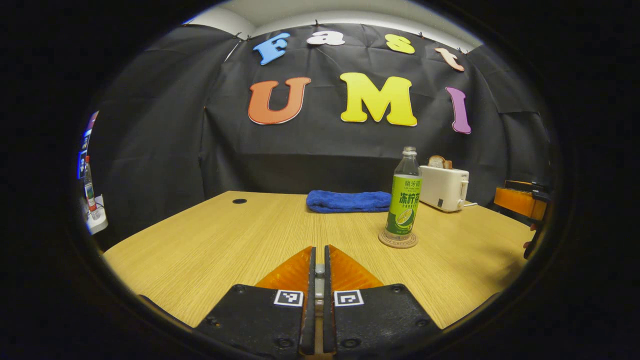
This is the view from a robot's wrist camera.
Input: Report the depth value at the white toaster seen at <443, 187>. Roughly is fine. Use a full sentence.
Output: The range from the camera to the white toaster seen at <443, 187> is 16 inches.
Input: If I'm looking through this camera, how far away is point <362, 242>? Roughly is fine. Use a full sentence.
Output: The distance between the camera and point <362, 242> comes out to 11 inches.
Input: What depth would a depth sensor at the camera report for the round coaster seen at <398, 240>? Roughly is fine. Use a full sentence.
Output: The round coaster seen at <398, 240> lies at roughly 11 inches from the camera.
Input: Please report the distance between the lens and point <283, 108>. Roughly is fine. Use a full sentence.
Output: In camera coordinates, point <283, 108> has a depth of 25 inches.
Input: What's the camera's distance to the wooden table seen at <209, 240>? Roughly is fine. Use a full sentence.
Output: The estimated depth of the wooden table seen at <209, 240> from the camera is 10 inches.
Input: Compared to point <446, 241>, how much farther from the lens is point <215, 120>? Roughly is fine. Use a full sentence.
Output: The difference in camera distance, point <215, 120> minus point <446, 241>, is 16 inches.
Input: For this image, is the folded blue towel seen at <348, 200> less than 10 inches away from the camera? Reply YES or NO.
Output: NO
